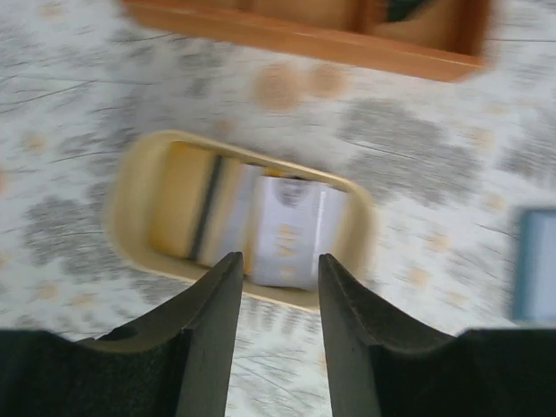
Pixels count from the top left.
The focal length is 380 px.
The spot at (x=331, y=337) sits 10.9 cm from the camera.
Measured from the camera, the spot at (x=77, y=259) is 31.0 cm away.
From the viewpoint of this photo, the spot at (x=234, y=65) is 30.3 cm away.
